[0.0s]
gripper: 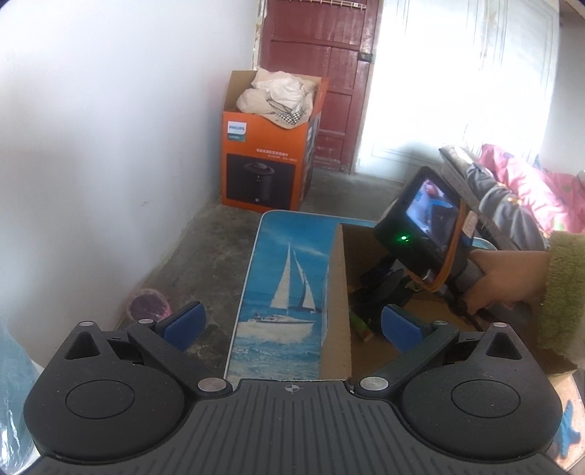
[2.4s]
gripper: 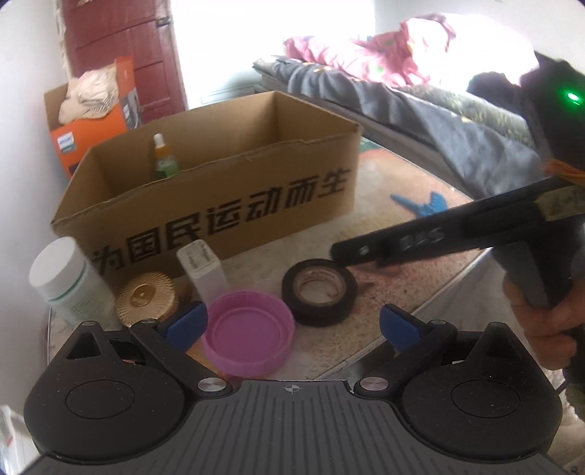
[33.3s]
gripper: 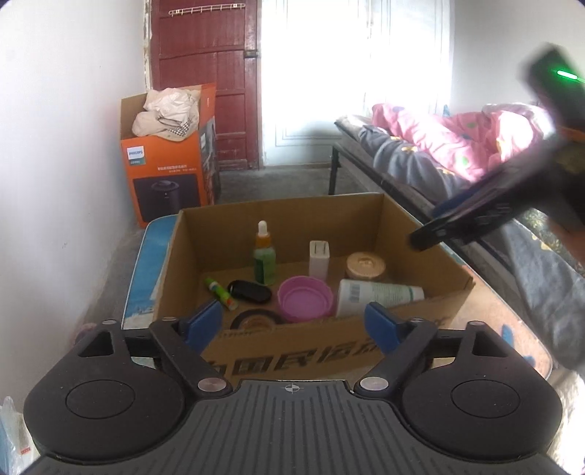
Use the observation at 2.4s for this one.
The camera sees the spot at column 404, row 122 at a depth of 48.1 centimeters.
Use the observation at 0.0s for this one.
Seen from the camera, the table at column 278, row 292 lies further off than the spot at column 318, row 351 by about 7.2 centimeters.
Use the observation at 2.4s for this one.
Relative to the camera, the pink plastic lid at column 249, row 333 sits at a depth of 20.8 centimeters.
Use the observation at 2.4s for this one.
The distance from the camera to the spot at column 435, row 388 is 5.4 centimeters.
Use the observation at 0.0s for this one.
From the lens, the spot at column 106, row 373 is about 5.2 centimeters away.
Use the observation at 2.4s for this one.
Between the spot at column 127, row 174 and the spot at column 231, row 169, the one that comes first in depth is the spot at column 231, row 169.
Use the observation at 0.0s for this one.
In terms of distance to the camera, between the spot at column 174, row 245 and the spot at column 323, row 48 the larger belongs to the spot at column 323, row 48.
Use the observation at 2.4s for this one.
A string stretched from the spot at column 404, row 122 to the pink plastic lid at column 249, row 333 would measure 48.7 centimeters.
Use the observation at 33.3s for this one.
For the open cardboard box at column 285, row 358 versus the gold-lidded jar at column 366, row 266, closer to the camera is the open cardboard box.
